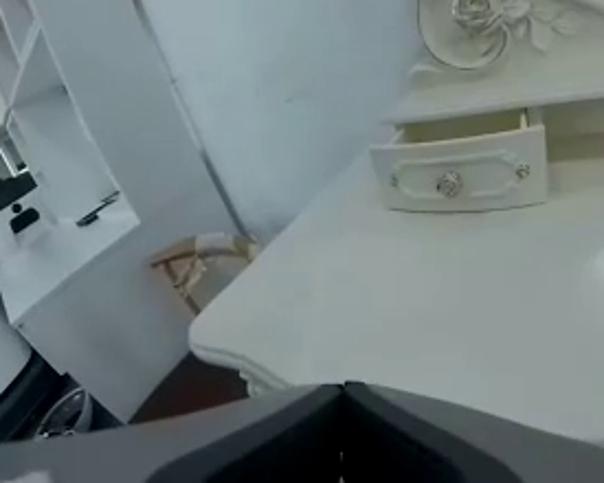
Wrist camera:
**which of the spot at pixel (106, 220) and the spot at pixel (455, 115) does the camera see from farther away**
The spot at pixel (106, 220).

**Please tell me the depth of the spot at pixel (534, 310) as seen from the camera.**
Approximately 206 millimeters.

**Estimate how far from the lens the spot at pixel (578, 275) is.**
Approximately 209 millimeters.

**At what distance from the camera does the spot at pixel (328, 238) appear?**
Approximately 387 millimeters.

**For this image, determine the depth of the spot at pixel (495, 113).**
Approximately 325 millimeters.

**If you measured straight from the spot at pixel (455, 115) to the spot at pixel (495, 113) with a ruler, what would you get?**
Approximately 47 millimeters.

**For this image, determine the depth of the spot at pixel (552, 361).**
Approximately 172 millimeters.

